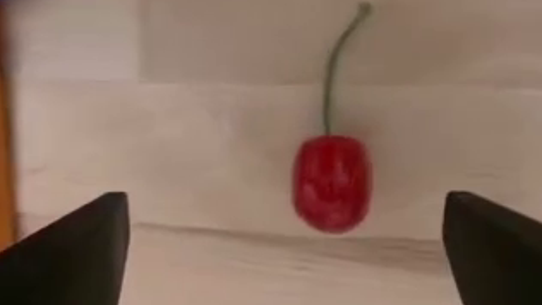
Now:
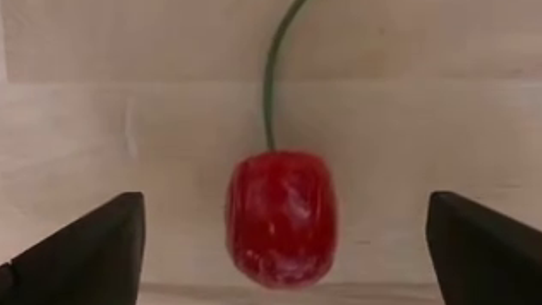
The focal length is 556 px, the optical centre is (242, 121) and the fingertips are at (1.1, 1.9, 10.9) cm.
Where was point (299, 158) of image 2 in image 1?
[345, 141]
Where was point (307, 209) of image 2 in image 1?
[348, 178]
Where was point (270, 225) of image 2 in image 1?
[321, 188]
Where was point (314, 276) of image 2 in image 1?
[352, 227]
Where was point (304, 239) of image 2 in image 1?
[345, 199]
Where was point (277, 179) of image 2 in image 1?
[328, 155]
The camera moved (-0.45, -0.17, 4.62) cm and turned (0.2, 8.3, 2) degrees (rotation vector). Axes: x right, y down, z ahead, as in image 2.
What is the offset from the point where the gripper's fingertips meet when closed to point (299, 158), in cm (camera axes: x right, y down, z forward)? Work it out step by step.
Same point in image 1: (345, 141)
Lens distortion: small
Corrected for the turn = (345, 141) rotated by (-0.2, -8.3, -2) degrees = (264, 140)
Parallax in x = 264 − 299 = -35 px
Pixels from centre = 264 − 242 = 22 px
Depth = (focal length × move right − pixels from centre × move ahead) ÷ parallax = (556 × (-0.45) − 22 × 4.62) ÷ (-35) = (-250.2 − 101.64) ÷ (-35) = -351.84 ÷ (-35) = 10.1 cm
Right of the camera = (x − centre x) × depth ÷ focal length = (299 − 242) × 10.1 ÷ 556 = 1.0 cm
Down from the camera = (y − centre y) × depth ÷ focal length = (158 − 121) × 10.1 ÷ 556 = 0.7 cm
Offset = (right, down, depth) − fingertips = (1.0, 0.7, 10.1) − (1.1, 1.9, 10.9) = (-0.1, -1.2, -0.8) cm
If I closed now, would that point be between the fingertips? maybe
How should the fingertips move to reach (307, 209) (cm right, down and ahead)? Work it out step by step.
Same point in image 1: (348, 178)
Lens distortion: small
Corrected for the turn = (348, 178) rotated by (-0.2, -8.3, -2) degrees = (268, 177)
Parallax in x = 268 − 307 = -39 px
Pixels from centre = 268 − 242 = 26 px
Depth = (focal length × move right − pixels from centre × move ahead) ÷ parallax = (556 × (-0.45) − 26 × 4.62) ÷ (-39) = (-250.2 − 120.12) ÷ (-39) = -370.32 ÷ (-39) = 9.5 cm
Right of the camera = (x − centre x) × depth ÷ focal length = (307 − 242) × 9.5 ÷ 556 = 1.1 cm
Down from the camera = (y − centre y) × depth ÷ focal length = (209 − 121) × 9.5 ÷ 556 = 1.5 cm
Offset = (right, down, depth) − fingertips = (1.1, 1.5, 9.5) − (1.1, 1.9, 10.9) = (0.0, -0.4, -1.4) cm
If I closed now, would that point be between the fingertips? yes
